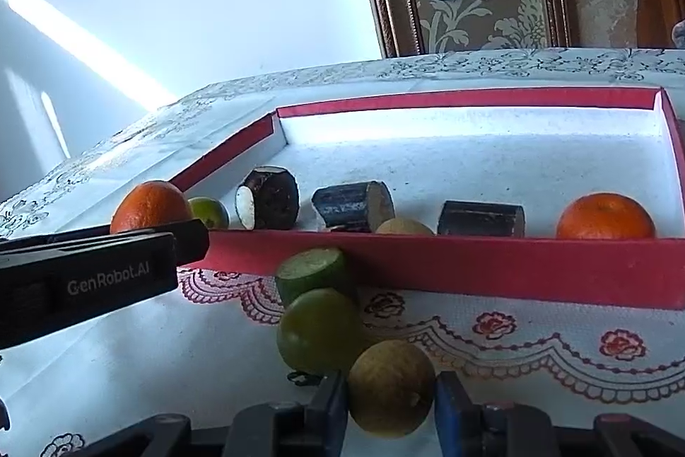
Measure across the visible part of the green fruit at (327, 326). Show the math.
True size ~ 3.4 cm
Edge pixels: (294, 369), (349, 299)
Size in the image = sqrt((349 - 294)**2 + (369 - 299)**2) = 89 px
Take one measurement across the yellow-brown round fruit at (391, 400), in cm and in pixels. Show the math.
True size ~ 2.7 cm
Edge pixels: (391, 340), (391, 437)
Size in the image = 437 - 340 = 97 px
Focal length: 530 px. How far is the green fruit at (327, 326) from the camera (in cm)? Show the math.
Distance from the camera = focal length * true size / size in the image = 530 * 3.4 / 89 = 20.2 cm
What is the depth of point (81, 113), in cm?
92.5
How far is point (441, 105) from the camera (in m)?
0.384
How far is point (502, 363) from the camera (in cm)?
19.3
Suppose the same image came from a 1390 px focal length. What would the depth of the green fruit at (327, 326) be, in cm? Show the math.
Distance from the camera = focal length * true size / size in the image = 1390 * 3.4 / 89 = 53.1 cm
